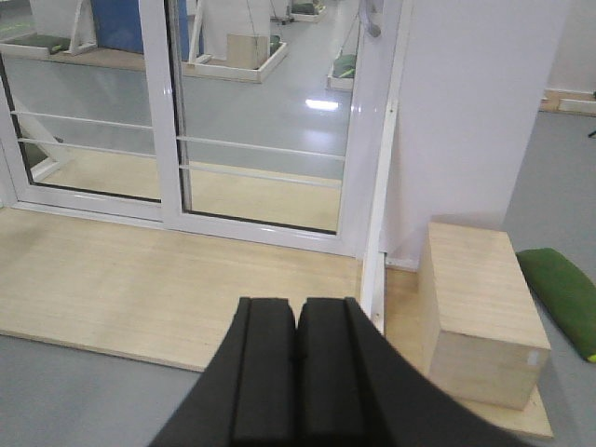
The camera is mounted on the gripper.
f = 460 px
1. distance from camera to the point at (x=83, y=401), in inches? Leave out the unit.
43.9
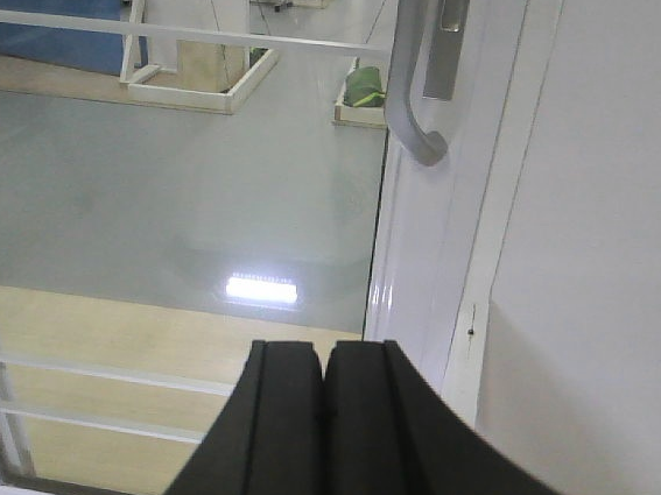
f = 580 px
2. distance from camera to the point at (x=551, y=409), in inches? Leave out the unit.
29.3
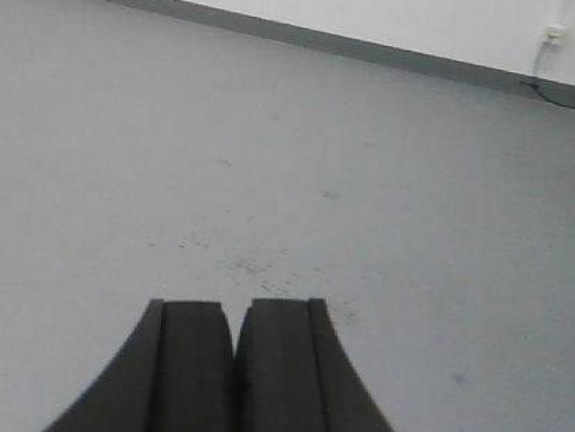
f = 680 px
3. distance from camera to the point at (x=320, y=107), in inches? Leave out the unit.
104.4
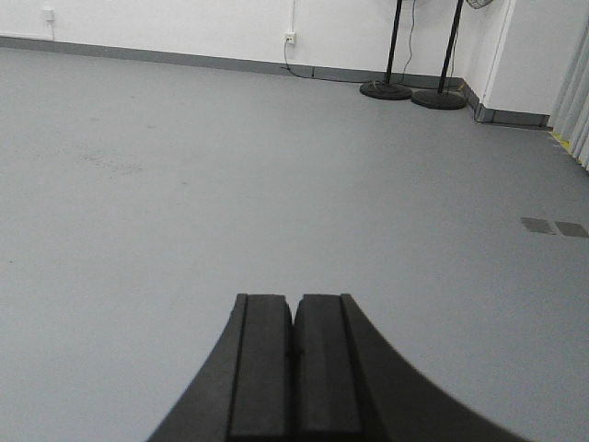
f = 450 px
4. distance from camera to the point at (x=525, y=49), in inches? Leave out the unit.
106.9
